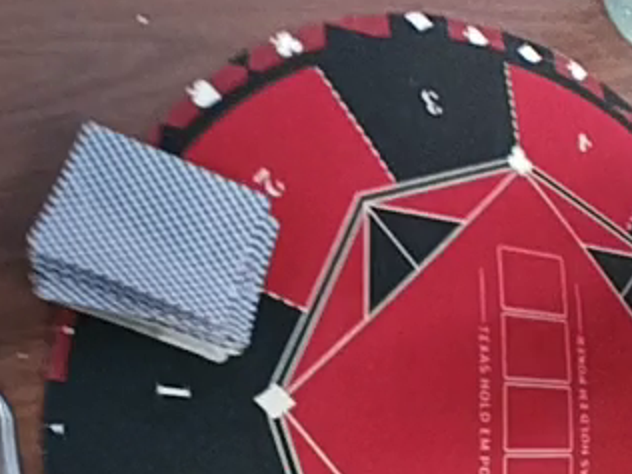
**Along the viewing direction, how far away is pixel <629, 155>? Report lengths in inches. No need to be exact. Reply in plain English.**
The z-distance from the camera to pixel <629, 155> is 17 inches.

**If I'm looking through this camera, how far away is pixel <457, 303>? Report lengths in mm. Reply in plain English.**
Measured from the camera, pixel <457, 303> is 340 millimeters away.

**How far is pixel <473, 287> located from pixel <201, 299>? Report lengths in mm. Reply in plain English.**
The segment joining pixel <473, 287> and pixel <201, 299> has a length of 153 millimeters.

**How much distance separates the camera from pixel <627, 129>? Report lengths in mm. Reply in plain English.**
From where the picture was taken, pixel <627, 129> is about 438 millimeters away.

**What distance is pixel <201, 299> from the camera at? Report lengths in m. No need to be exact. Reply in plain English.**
Along the camera's viewing axis, pixel <201, 299> is 0.26 meters out.

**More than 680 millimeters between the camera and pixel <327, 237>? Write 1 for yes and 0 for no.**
0

